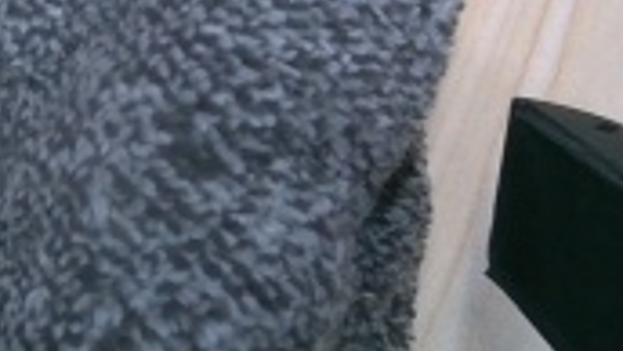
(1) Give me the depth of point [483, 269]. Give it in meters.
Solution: Close to 0.127 metres.
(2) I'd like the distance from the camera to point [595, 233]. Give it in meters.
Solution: Roughly 0.089 metres.
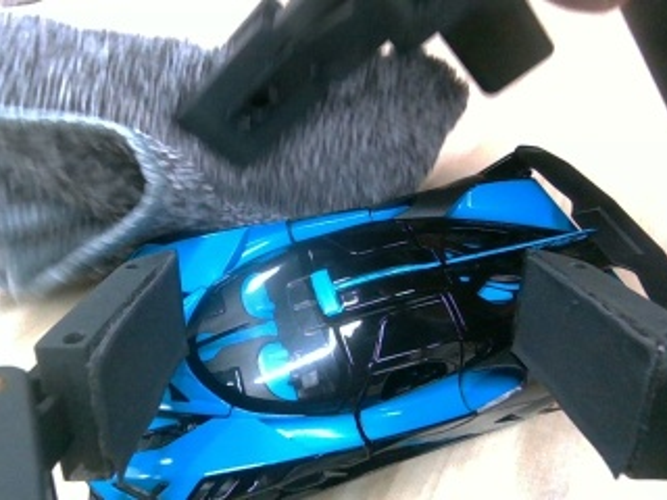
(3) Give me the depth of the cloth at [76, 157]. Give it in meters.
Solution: Close to 0.106 metres.
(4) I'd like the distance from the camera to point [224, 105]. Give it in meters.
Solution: Roughly 0.110 metres.
